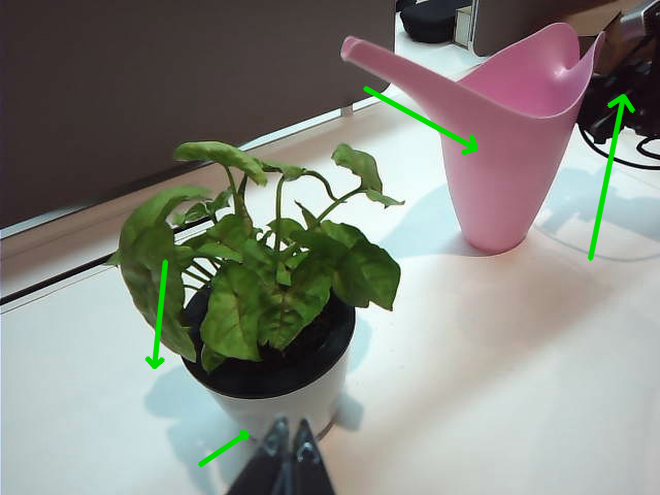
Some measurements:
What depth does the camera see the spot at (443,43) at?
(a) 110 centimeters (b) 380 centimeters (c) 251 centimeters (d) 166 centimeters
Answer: (a) 110 centimeters
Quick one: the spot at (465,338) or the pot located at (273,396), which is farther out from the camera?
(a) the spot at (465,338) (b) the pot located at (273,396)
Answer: (a) the spot at (465,338)
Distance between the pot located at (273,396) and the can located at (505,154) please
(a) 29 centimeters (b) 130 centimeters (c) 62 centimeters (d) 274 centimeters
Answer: (a) 29 centimeters
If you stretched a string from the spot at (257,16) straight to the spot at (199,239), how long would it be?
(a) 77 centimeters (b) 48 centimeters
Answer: (b) 48 centimeters
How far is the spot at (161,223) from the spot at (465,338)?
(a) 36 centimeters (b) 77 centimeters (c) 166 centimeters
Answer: (a) 36 centimeters
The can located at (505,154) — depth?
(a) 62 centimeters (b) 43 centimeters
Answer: (b) 43 centimeters
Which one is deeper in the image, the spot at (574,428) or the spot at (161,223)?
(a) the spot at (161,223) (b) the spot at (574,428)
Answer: (b) the spot at (574,428)
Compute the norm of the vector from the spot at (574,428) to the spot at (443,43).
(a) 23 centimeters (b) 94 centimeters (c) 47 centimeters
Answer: (b) 94 centimeters
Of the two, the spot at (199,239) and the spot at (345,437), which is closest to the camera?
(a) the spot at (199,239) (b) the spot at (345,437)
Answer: (a) the spot at (199,239)
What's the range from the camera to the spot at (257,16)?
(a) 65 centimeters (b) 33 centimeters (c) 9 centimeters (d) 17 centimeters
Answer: (a) 65 centimeters
